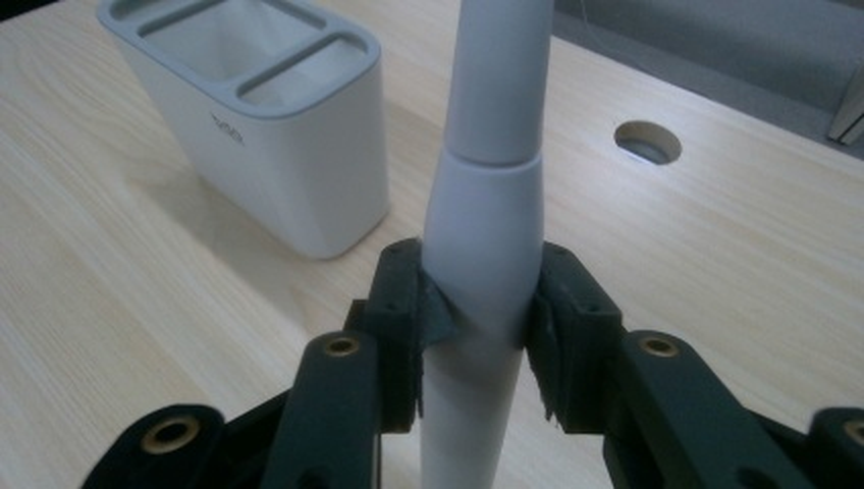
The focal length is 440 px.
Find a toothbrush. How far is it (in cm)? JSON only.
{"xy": [488, 204], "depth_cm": 7.7}
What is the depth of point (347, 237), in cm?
26.3
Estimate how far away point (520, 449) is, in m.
0.21
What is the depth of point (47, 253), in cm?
27.4
